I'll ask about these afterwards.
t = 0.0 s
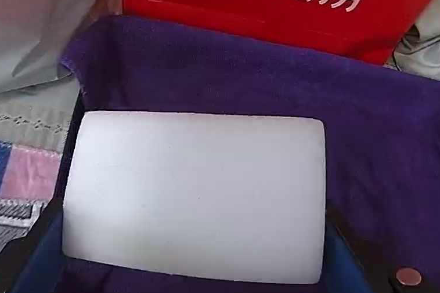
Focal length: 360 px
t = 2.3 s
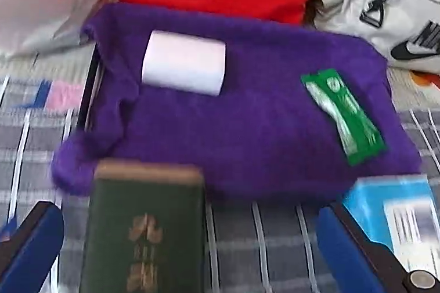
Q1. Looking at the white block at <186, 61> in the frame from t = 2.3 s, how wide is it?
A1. ~3.2 inches

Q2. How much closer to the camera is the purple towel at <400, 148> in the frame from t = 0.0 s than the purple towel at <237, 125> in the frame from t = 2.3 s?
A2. 3.4 inches

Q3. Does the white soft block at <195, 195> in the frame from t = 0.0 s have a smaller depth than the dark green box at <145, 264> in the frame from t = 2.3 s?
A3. yes

